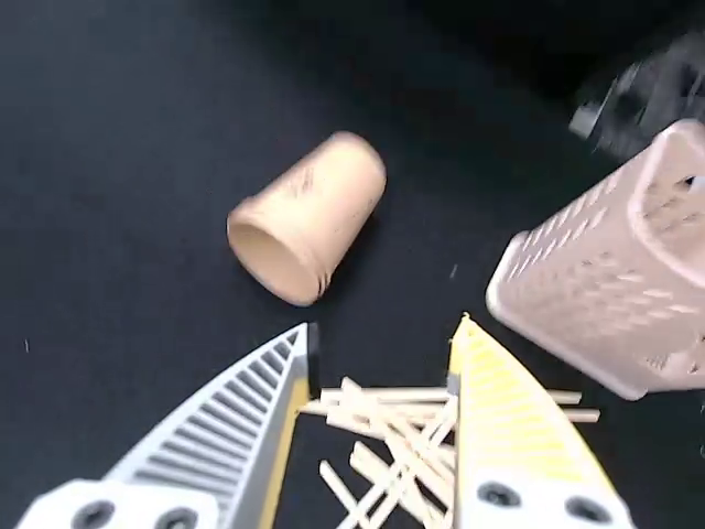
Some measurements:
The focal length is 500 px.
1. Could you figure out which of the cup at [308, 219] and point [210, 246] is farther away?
Point [210, 246].
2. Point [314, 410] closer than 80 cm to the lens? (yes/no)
Yes.
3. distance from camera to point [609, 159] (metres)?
0.458 m.
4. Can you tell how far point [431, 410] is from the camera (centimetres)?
35.1 cm.
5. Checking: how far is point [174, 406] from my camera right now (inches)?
12.9 in.
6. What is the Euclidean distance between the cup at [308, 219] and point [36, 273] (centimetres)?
19.1 cm.
